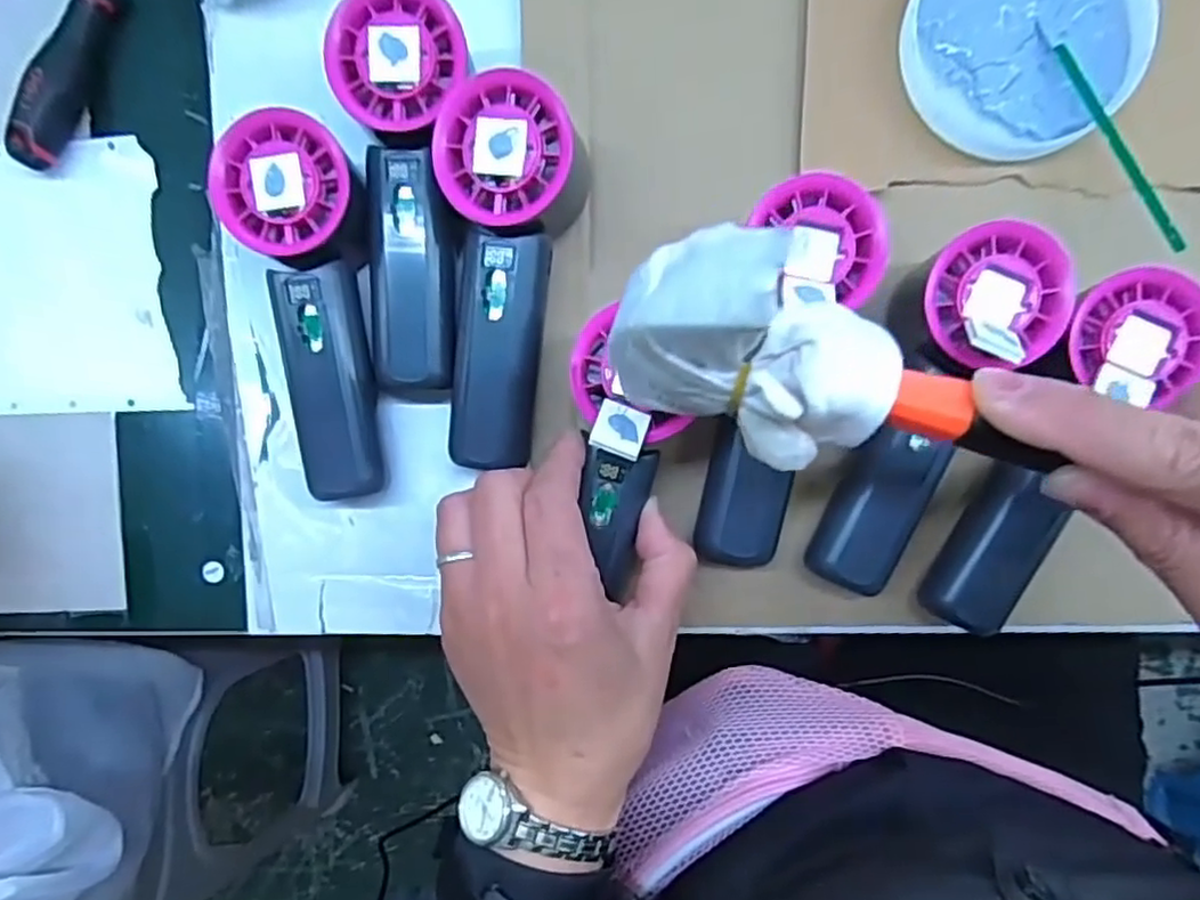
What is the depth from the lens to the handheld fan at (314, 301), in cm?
33.8
